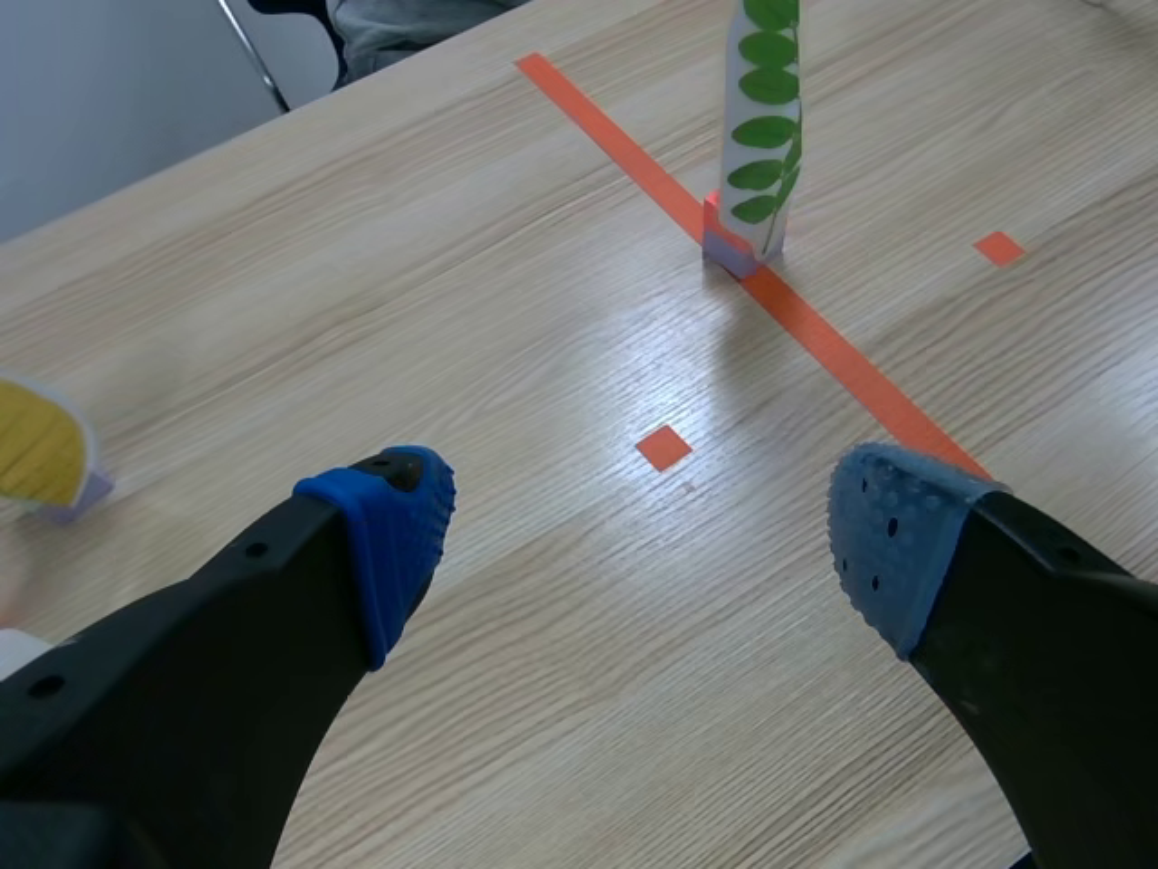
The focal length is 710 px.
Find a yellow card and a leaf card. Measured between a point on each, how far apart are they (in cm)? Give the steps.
Yellow card: pixel (37, 448), depth: about 32.2 cm
Leaf card: pixel (760, 113), depth: about 30.8 cm
Gap in the image plane: about 35.9 cm
Depth gap = 32.2 - 30.8 = 1.4 cm
Distance = sqrt(gap in the image plane^2 + depth gap^2) = sqrt(35.9^2 + 1.4^2) = 35.9 cm
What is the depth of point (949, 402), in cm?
33.8
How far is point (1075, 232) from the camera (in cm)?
37.9
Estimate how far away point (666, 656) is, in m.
0.296
